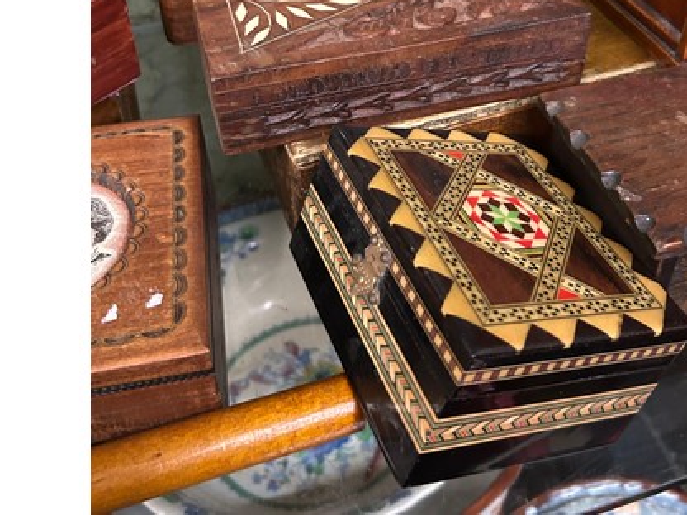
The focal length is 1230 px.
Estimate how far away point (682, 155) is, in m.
0.454
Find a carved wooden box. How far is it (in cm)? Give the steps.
Position in the image: (385, 42)
Edges: (207, 68), (587, 12)
Apparent size = sqrt((587 - 207)^2 + (68 - 12)^2) = 384 px
Real size ≈ 15.0 cm
Depth = focal length * real size / apparent size = 1230 * 15.0 / 384 = 48.0 cm
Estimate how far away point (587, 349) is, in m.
0.399
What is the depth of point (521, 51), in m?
0.485
